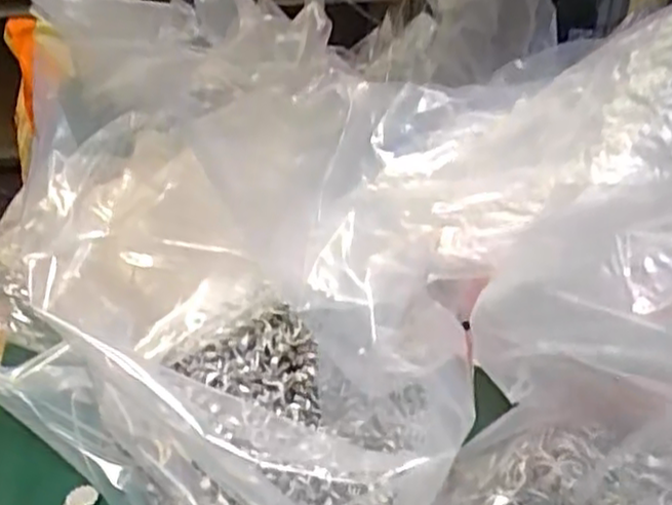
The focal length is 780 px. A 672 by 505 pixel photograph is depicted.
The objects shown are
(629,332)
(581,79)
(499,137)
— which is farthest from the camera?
(499,137)

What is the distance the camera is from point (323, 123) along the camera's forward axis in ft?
2.117

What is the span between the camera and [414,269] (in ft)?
1.616

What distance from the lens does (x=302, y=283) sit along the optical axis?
481mm

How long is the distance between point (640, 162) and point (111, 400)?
32.3 cm

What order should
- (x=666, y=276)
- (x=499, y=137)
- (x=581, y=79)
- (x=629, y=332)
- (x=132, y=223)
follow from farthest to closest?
1. (x=132, y=223)
2. (x=499, y=137)
3. (x=581, y=79)
4. (x=666, y=276)
5. (x=629, y=332)

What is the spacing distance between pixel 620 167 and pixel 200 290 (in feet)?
0.909

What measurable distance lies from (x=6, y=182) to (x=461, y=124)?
6.838 ft

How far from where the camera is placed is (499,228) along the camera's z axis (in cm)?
45.9

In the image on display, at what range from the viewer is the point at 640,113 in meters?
0.440

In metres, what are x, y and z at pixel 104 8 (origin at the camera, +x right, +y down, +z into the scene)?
(-0.306, -0.319, 1.028)

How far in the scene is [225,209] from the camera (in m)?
0.638

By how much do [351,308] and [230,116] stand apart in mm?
611

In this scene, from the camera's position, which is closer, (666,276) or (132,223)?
(666,276)

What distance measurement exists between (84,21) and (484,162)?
2.427 ft

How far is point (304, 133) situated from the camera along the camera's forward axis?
688 millimetres

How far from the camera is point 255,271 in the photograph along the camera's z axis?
607mm

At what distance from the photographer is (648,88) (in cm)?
44.4

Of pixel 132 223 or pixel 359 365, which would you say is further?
pixel 132 223

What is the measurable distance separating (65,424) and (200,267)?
192mm

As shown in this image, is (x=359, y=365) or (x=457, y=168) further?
(x=457, y=168)

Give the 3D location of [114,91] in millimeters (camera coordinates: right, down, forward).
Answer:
(-307, -221, 1071)

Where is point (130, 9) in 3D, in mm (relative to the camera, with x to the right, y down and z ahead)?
(-261, -305, 992)
